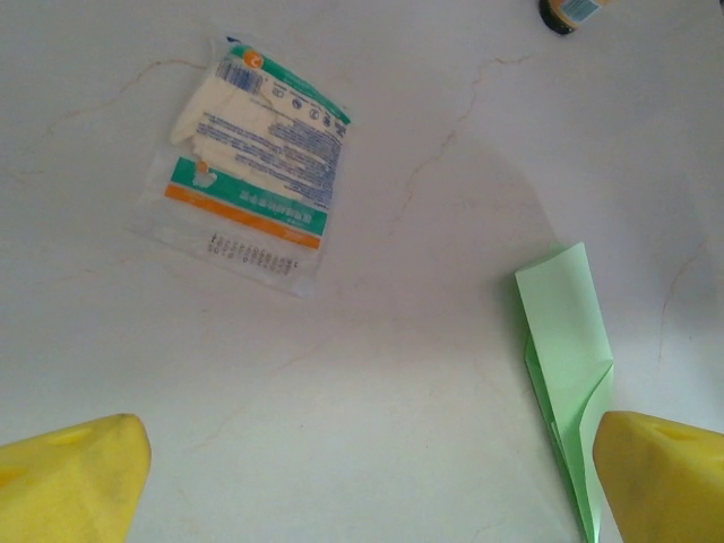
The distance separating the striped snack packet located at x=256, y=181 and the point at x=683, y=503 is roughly 213 mm.
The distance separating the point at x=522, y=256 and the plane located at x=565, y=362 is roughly 83 mm.
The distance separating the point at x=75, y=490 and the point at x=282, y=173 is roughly 190 mm.
